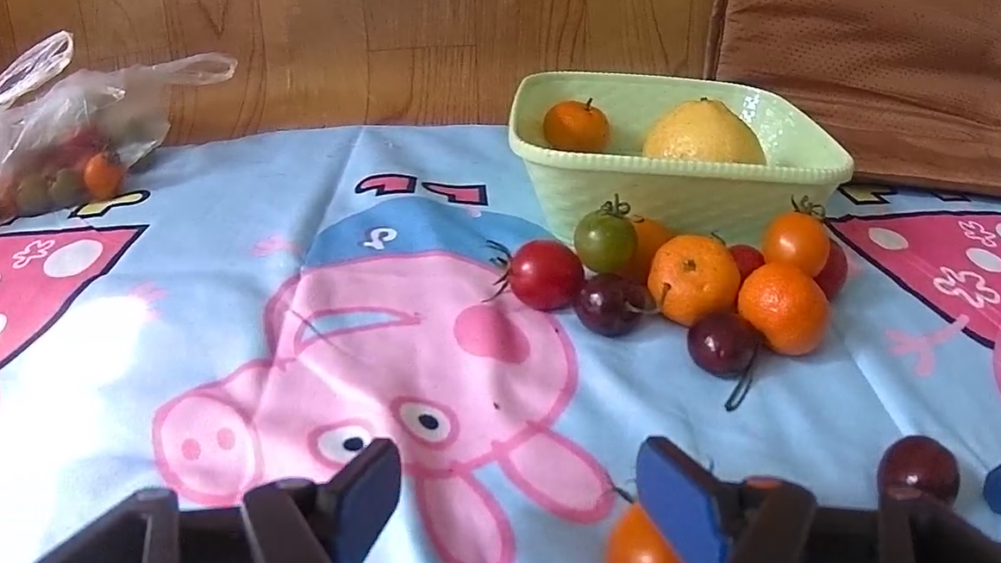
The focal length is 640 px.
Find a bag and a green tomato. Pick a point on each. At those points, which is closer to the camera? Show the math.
Bag: at (35, 147), depth ~ 32.7 cm
Green tomato: at (605, 240), depth ~ 25.2 cm
Depths: 25.2 < 32.7
Closer: green tomato
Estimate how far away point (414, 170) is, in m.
0.383
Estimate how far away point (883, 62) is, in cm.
48.9
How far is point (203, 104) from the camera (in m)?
0.453
